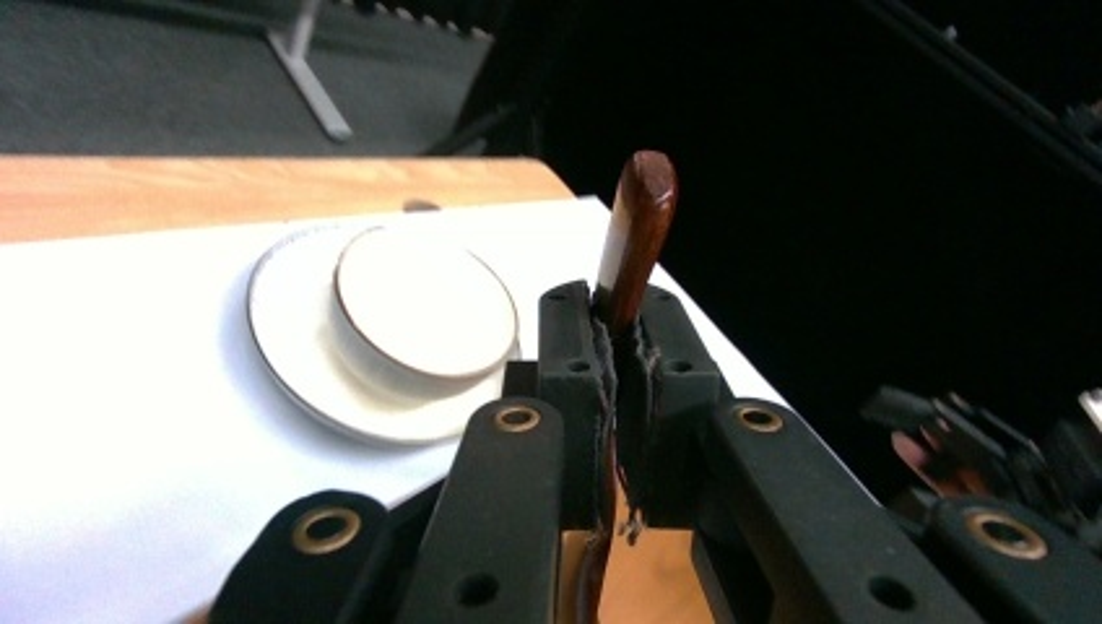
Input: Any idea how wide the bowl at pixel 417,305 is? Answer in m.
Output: About 0.109 m.
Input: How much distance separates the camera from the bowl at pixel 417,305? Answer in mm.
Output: About 329 mm.
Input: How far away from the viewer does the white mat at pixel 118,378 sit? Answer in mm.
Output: About 285 mm.
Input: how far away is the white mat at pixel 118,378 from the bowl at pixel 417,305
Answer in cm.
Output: About 15.5 cm.
